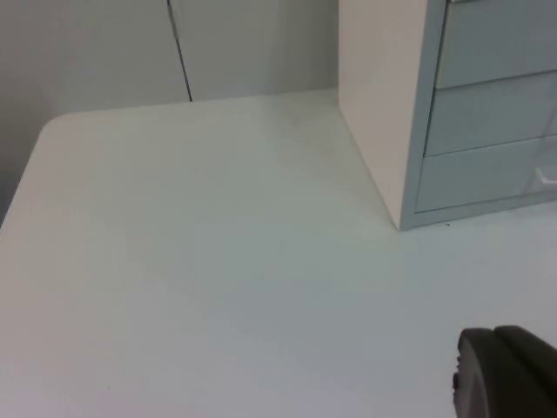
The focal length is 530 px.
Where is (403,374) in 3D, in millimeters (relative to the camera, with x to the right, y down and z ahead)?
(104, 133, 461)

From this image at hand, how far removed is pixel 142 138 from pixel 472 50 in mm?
462

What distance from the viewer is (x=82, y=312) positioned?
52.9cm

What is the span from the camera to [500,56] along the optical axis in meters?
0.450

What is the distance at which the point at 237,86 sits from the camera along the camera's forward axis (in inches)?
31.16

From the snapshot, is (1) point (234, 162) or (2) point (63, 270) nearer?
(2) point (63, 270)

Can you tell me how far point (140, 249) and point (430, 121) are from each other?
330mm

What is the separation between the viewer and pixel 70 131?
0.765 meters

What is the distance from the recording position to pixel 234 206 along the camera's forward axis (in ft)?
2.063

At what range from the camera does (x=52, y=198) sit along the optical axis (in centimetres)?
65.9

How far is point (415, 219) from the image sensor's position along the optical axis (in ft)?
1.889

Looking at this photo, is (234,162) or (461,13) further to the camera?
(234,162)

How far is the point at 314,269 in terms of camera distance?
0.552 metres

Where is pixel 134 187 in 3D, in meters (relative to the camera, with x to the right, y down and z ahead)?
(-0.183, -0.039, 0.666)

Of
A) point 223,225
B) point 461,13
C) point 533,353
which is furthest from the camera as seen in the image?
point 223,225

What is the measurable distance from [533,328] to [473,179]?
156 millimetres

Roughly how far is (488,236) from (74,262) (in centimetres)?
44.5

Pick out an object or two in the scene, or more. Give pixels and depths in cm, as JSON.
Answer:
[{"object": "cabinet", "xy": [383, 122], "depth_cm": 56.8}]
